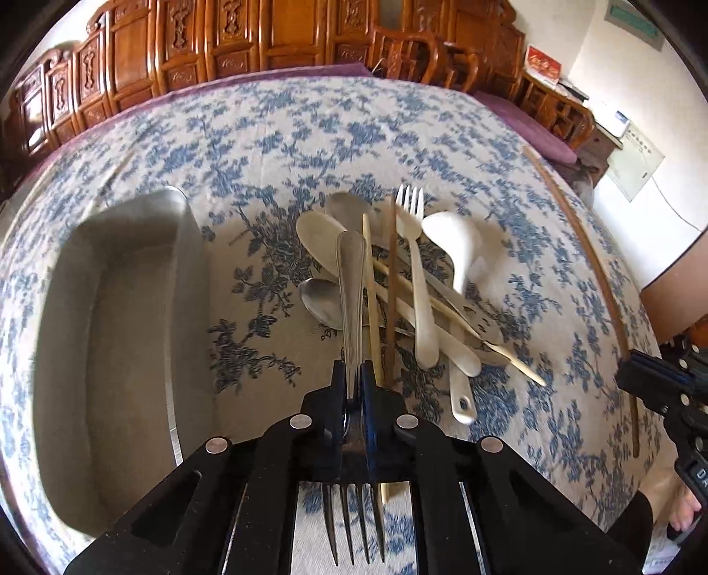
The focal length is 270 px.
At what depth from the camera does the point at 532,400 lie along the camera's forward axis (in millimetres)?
154

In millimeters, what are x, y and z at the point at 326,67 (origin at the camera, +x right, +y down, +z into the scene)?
(-105, -897, 754)

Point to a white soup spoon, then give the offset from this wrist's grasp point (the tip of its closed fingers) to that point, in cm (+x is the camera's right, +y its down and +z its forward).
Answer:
[456, 239], offset (7.5, -8.0, 5.4)

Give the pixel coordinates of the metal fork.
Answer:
[351,283]

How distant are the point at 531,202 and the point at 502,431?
273 mm

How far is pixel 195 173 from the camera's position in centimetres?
22.6

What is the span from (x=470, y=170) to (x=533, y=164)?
178 mm

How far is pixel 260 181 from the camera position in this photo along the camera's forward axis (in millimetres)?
224

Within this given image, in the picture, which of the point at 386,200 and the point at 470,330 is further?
the point at 386,200

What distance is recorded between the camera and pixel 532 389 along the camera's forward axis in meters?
0.158

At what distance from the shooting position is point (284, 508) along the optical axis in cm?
4.6

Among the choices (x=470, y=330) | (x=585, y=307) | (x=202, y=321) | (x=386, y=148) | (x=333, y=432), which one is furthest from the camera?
(x=386, y=148)

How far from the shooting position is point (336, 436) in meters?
0.075

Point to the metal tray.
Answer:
[186,274]

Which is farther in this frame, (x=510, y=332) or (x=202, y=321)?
(x=510, y=332)

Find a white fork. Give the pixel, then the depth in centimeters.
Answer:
[414, 266], 18.0 centimeters

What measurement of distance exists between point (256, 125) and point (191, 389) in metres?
0.324

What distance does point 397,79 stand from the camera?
2.173 feet

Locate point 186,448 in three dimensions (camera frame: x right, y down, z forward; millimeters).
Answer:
(-66, 59, 81)

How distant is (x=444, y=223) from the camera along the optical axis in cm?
19.3

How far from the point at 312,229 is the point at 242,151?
0.537 ft
